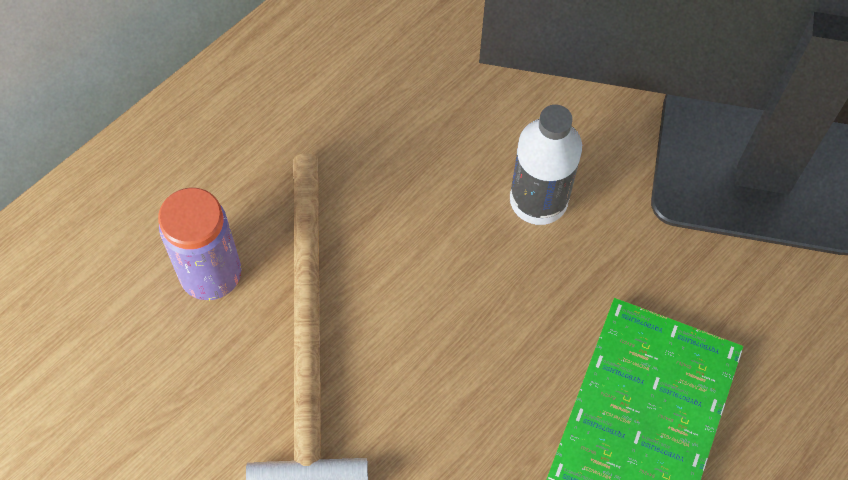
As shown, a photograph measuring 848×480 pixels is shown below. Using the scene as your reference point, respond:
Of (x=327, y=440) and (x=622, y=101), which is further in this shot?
(x=622, y=101)

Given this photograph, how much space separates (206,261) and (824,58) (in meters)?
0.574

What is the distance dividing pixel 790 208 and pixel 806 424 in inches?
8.84

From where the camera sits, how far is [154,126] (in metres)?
1.323

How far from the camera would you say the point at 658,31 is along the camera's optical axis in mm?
1124

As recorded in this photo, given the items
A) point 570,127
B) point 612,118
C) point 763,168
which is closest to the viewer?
point 570,127

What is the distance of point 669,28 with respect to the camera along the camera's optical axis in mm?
1117

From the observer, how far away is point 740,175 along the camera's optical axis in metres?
1.271

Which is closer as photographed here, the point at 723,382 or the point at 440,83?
the point at 723,382

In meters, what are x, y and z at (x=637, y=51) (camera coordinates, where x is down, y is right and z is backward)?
(-0.174, 0.197, -1.157)

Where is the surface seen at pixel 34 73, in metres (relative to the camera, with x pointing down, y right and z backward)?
(-0.172, -0.403, -1.301)

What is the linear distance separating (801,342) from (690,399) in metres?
0.133

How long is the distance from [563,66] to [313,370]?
375mm

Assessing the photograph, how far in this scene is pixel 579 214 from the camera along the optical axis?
1286 millimetres

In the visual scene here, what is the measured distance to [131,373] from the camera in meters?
1.208

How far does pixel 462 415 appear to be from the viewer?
1195 mm

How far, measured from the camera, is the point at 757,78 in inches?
45.68
